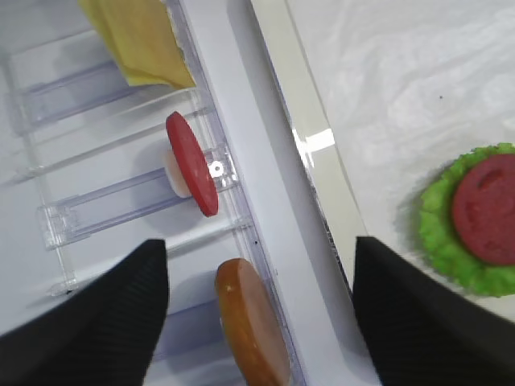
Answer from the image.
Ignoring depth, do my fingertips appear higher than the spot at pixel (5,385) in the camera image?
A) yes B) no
A)
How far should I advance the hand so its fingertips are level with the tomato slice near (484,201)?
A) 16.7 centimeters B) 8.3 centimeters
A)
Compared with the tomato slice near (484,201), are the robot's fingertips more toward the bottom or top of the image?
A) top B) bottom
B)
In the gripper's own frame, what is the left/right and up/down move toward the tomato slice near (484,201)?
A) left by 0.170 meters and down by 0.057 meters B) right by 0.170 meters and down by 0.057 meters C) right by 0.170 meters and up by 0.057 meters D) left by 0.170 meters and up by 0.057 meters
B)
